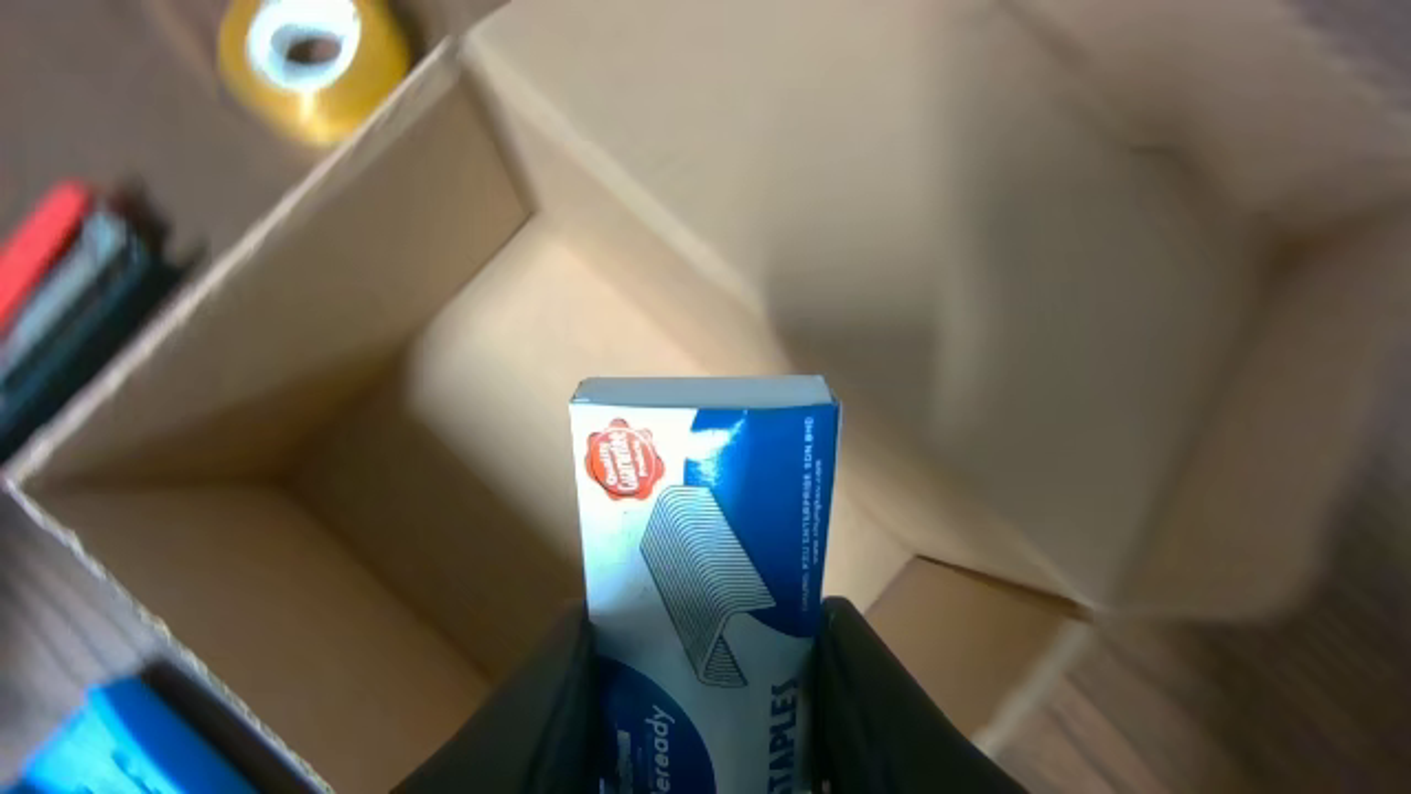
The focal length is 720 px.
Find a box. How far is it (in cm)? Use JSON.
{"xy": [697, 448], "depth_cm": 7.3}
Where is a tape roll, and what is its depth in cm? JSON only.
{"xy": [316, 58], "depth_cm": 24.8}
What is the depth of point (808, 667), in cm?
7.9
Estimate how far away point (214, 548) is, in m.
0.19
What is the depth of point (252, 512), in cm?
21.5
